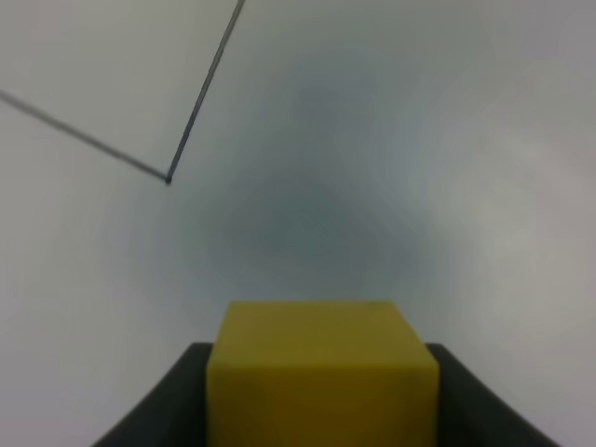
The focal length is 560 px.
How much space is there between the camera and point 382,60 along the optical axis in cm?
27.4

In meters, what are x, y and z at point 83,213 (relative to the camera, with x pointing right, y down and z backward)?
(-0.116, -0.004, -0.310)

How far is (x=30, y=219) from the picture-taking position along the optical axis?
322 millimetres

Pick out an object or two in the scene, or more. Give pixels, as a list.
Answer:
- yellow block [320, 372]

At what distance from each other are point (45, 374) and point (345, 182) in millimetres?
202

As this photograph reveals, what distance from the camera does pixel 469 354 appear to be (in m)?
0.278

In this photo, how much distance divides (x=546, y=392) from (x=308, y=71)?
19.2cm

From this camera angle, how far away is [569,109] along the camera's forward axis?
0.865 feet

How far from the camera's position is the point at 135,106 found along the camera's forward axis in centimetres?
29.9

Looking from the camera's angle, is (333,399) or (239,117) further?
(239,117)

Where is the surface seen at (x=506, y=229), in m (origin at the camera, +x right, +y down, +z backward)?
(0.098, 0.004, -0.268)

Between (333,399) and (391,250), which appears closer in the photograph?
(333,399)

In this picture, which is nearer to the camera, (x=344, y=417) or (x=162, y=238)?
(x=344, y=417)

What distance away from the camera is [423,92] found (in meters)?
0.274

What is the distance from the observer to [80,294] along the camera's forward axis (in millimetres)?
314

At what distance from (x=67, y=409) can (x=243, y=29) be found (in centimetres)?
23.1

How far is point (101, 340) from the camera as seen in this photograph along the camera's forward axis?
0.314 m

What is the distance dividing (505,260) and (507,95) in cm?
7.8
